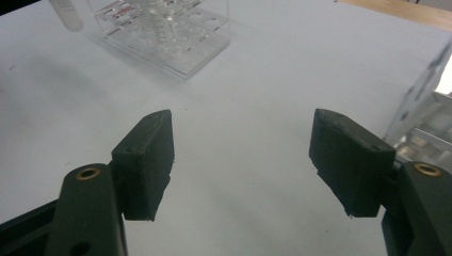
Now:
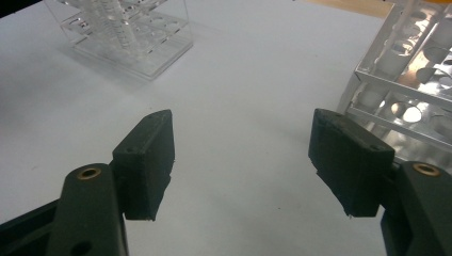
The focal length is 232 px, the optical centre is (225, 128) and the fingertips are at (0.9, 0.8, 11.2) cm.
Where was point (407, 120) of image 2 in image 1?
out of view
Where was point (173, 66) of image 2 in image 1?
[209, 65]
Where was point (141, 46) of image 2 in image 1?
[178, 42]
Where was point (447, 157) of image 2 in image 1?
out of view
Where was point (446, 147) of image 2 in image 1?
out of view
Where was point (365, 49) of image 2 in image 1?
[418, 61]
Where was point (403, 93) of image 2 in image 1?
out of view
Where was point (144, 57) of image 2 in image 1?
[181, 54]
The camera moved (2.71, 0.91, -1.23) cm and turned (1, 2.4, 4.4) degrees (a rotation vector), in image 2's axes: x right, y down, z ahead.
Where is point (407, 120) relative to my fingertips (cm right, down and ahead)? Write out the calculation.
Match in image 1: out of view, so can't triangulate
Estimated depth ≈ 14.8 cm
Right of the camera ≈ 11.8 cm
Down from the camera ≈ -0.6 cm
From the fingertips = (right, down, depth) - fingertips = (11.8, -0.6, 14.8) - (0.9, 0.8, 11.2) = (10.9, -1.4, 3.6) cm
Would closing now pinch that exact spot? no
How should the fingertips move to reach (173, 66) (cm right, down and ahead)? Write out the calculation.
Match in image 1: (209, 65)
Lens distortion: small
With the camera's turn undone = (209, 65) rotated by (-1, -2.4, -4.4) degrees = (195, 71)
Shift in x = 195 - 173 = 22 px
Pixels from centre = 195 - 225 = -30 px
Depth = (focal length * move right - pixels from centre * move ahead) / shift = (232 * 2.71 - (-30) * (-1.23)) / 22 = (628.72 - 36.9) / 22 = 591.82 / 22 = 26.9 cm
Right of the camera = (x - centre x) * depth / focal length = (173 - 225) * 26.9 / 232 = -6.0 cm
Down from the camera = (y - centre y) * depth / focal length = (66 - 128) * 26.9 / 232 = -7.2 cm
From the fingertips = (right, down, depth) - fingertips = (-6.0, -7.2, 26.9) - (0.9, 0.8, 11.2) = (-6.9, -8.0, 15.7) cm
Would closing now pinch that exact spot? no
